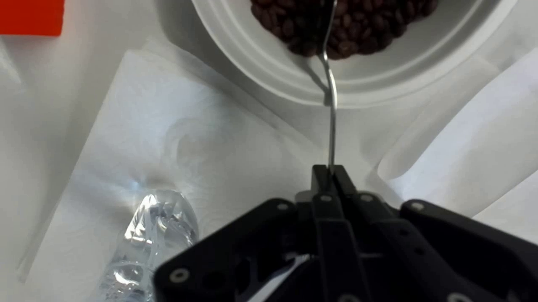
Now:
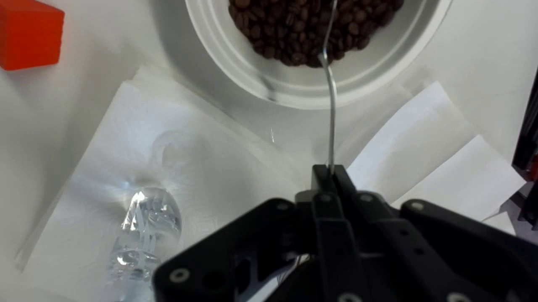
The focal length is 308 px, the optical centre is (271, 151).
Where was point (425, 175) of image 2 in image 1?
[516, 182]
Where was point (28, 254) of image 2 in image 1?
[30, 265]
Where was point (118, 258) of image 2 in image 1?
[116, 274]
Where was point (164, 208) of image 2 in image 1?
[178, 215]
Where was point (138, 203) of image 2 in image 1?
[148, 208]
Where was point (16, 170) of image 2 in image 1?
[17, 165]
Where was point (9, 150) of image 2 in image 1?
[9, 141]
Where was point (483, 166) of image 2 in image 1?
out of view
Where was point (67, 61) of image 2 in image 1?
[71, 34]
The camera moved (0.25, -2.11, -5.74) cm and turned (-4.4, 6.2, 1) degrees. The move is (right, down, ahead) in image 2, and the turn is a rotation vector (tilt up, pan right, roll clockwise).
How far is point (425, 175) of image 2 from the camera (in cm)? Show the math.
In image 1: (516, 182)
Lens distortion: small
Corrected for the turn = (516, 182) rotated by (4.4, -6.2, -1) degrees = (465, 153)
Shift in x = 465 - 425 = 40 px
Pixels from centre = 465 - 271 = 194 px
Depth = (focal length * move right - pixels from centre * move ahead) / shift = (308 * 0.25 - 194 * (-5.74)) / 40 = (77 - (-1113.56)) / 40 = 1190.56 / 40 = 29.8 cm
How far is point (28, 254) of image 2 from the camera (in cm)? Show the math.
In image 1: (30, 265)
Lens distortion: small
Corrected for the turn = (30, 265) rotated by (4.4, -6.2, -1) degrees = (-19, 253)
Shift in x = -19 - 28 = -47 px
Pixels from centre = -19 - 271 = -290 px
Depth = (focal length * move right - pixels from centre * move ahead) / shift = (308 * 0.25 - (-290) * (-5.74)) / (-47) = (77 - 1664.6) / (-47) = -1587.6 / (-47) = 33.8 cm
